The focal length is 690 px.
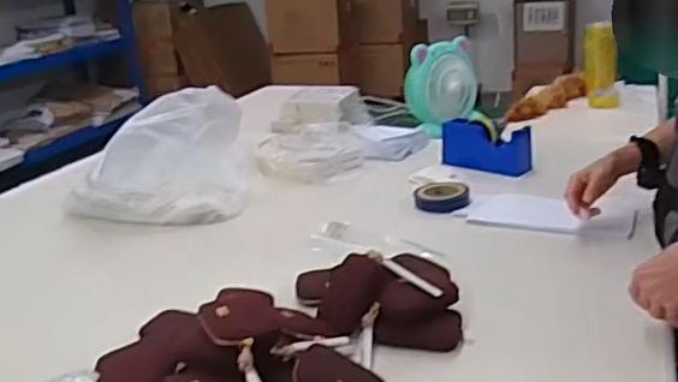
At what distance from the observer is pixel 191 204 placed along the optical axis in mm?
1429

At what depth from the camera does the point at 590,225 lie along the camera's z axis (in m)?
1.224

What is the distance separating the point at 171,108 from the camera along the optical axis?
147.3 cm

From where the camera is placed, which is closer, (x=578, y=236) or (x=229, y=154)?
(x=578, y=236)

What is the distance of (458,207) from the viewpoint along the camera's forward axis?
1.392m

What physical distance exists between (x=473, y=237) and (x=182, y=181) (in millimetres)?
611

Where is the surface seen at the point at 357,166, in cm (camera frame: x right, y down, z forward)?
(4.6, -6.1, 172.2)

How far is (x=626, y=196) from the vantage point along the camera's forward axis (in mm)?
1242

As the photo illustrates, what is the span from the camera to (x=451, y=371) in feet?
2.940

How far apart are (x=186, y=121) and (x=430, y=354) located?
77.9cm

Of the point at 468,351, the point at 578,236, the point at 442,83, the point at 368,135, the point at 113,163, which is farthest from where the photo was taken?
the point at 442,83

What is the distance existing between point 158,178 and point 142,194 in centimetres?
4.7

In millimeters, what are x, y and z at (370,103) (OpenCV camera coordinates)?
(110, -301, 2386)

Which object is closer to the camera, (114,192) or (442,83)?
(114,192)

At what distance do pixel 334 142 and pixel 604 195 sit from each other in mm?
692

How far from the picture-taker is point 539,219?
50.18 inches

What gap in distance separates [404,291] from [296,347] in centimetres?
17.8

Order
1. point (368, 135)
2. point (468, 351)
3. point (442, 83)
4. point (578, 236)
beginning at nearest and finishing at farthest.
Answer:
point (468, 351) → point (578, 236) → point (368, 135) → point (442, 83)

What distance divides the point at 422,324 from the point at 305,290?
0.748 feet

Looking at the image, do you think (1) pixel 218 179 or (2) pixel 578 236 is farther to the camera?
(1) pixel 218 179

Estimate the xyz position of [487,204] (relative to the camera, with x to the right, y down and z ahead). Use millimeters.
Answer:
(294, 27, 1367)

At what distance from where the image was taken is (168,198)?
143.3cm

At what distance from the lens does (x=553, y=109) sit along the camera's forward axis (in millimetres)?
2156
